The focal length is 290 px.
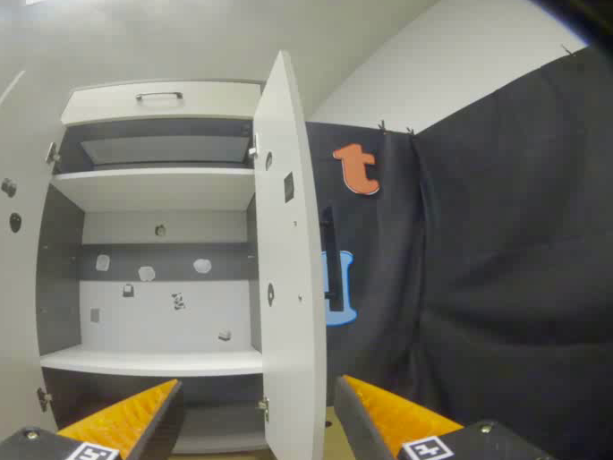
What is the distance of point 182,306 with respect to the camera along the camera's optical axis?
2.295 feet

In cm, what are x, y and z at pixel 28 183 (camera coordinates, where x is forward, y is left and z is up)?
(33.9, 50.3, 12.4)

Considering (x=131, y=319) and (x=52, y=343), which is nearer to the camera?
(x=52, y=343)

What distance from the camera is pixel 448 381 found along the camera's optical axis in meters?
0.925

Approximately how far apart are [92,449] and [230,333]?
0.736 metres

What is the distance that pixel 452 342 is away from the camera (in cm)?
97.3

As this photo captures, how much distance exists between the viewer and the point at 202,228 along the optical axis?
78.2 centimetres

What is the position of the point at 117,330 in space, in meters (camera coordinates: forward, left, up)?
(0.614, 0.512, -0.306)

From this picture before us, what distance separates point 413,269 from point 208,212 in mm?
876

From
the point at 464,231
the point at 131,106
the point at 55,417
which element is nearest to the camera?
the point at 55,417

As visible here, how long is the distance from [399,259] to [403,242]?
8.4 centimetres

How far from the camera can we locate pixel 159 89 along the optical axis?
0.585m

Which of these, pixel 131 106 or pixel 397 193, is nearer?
pixel 131 106

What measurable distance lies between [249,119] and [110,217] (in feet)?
1.661

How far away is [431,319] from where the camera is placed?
42.84 inches

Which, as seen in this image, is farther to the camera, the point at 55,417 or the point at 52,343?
the point at 52,343

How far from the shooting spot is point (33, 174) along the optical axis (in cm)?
35.6

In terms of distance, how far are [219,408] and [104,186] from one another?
2.299 ft

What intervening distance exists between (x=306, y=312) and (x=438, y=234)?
1034 millimetres

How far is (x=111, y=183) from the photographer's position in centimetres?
54.4

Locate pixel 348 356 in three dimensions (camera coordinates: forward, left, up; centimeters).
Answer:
(101.8, -18.3, -55.3)

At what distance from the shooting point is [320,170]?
47.19 inches

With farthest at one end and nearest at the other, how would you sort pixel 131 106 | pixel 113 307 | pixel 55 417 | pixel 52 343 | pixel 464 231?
pixel 464 231
pixel 113 307
pixel 131 106
pixel 52 343
pixel 55 417
